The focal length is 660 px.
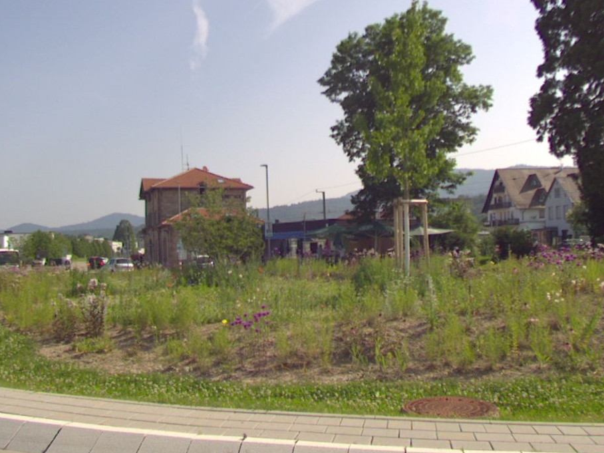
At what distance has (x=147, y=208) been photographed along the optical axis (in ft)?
257

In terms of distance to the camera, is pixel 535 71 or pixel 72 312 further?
pixel 535 71

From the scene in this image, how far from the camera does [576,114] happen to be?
36.8 m

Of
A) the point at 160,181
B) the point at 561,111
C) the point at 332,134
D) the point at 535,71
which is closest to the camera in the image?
the point at 561,111

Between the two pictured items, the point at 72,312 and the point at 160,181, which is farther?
the point at 160,181

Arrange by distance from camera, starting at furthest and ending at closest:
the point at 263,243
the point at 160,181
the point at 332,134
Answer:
1. the point at 160,181
2. the point at 332,134
3. the point at 263,243

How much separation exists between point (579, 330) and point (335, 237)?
3445 centimetres

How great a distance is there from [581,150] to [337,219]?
16.6m

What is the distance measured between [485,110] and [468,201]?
342 inches

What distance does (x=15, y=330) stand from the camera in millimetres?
10552

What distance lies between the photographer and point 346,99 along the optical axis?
42.5 metres

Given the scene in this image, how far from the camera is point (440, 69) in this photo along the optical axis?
1411 centimetres

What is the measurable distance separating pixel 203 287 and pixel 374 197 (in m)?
24.9

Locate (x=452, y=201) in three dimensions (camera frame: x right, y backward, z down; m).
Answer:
(9.60, -42.61, -1.59)

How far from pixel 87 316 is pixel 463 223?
4254cm

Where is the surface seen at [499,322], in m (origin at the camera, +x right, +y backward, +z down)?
(2.35, -8.02, 1.11)

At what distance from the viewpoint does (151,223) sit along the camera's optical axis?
73.8 m

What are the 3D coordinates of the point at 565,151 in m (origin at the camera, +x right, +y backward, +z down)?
(16.13, -41.09, -4.45)

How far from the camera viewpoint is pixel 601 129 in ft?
118

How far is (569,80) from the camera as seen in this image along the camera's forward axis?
42.5 m

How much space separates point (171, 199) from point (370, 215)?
36429mm

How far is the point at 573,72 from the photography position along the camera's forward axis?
40.2 metres

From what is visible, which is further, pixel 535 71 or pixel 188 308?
pixel 535 71
